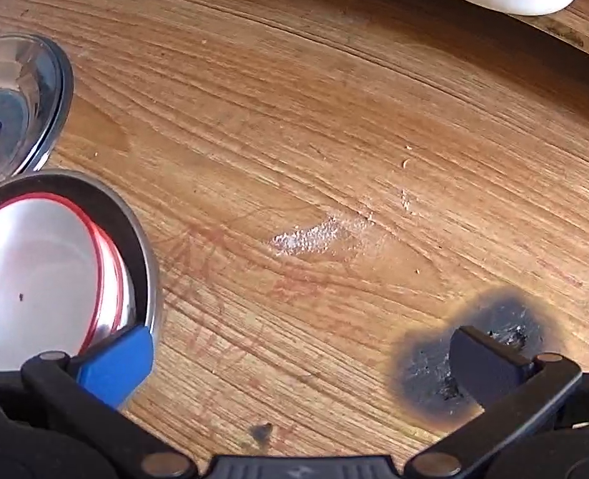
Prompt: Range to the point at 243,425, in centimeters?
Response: Roughly 19.4 cm.

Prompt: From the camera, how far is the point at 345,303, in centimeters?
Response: Depth: 21.7 cm.

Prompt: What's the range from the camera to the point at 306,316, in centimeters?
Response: I'd say 21.5 cm.

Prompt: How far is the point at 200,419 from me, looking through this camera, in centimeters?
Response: That's 19.5 cm.

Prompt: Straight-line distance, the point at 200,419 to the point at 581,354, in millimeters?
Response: I get 191 mm.

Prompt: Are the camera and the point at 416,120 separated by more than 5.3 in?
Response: Yep

